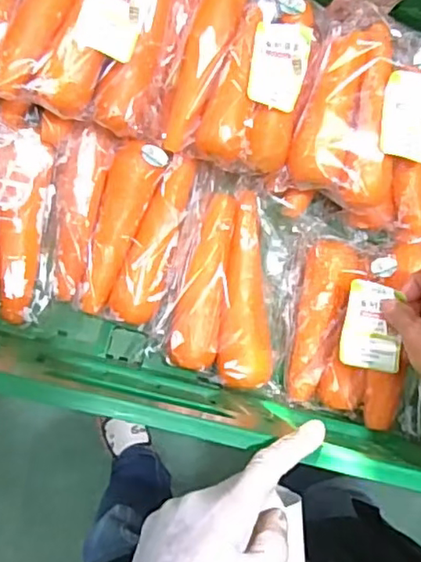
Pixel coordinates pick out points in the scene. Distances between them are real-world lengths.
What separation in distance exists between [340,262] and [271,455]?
0.250 meters

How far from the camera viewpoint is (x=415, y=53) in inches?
20.72

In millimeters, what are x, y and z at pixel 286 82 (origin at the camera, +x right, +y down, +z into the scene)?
(66, -174, 508)

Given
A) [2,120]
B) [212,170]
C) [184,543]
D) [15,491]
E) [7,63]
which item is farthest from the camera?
[15,491]

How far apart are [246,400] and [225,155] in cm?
21.5

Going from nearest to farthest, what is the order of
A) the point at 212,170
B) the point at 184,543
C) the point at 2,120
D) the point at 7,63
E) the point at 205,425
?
the point at 184,543 → the point at 205,425 → the point at 7,63 → the point at 2,120 → the point at 212,170

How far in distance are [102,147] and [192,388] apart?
0.229 meters

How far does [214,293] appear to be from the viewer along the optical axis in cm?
53.5

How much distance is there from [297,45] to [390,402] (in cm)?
33.1

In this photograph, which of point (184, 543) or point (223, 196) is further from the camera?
point (223, 196)

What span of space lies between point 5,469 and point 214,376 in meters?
0.709

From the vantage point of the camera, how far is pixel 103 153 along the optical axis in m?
0.521

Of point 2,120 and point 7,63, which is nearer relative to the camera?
point 7,63

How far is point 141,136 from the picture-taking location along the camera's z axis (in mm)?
513

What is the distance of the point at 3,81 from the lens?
1.462 feet

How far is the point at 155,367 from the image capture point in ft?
1.875

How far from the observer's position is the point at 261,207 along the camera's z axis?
1.914ft

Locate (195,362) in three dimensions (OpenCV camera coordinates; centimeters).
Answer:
(-1.4, 7.3, 54.0)

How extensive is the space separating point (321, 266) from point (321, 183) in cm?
7.8

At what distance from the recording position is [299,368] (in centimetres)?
57.0

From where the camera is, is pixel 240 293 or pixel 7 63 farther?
pixel 240 293

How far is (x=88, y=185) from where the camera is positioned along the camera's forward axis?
0.526m

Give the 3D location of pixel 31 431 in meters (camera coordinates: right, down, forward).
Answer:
(-0.335, 0.281, 1.107)
